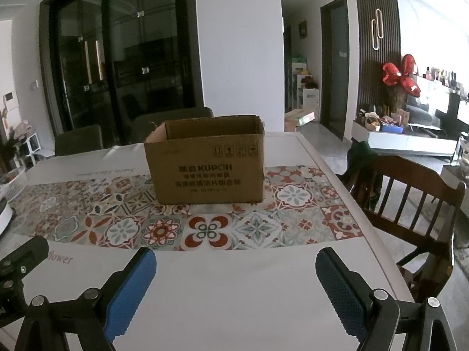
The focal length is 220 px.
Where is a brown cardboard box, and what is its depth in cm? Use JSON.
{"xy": [210, 160], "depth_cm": 39.1}
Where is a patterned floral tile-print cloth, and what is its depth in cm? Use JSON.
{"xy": [119, 212], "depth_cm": 44.1}
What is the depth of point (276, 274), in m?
0.296
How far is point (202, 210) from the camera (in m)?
0.433
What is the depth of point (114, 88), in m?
1.448
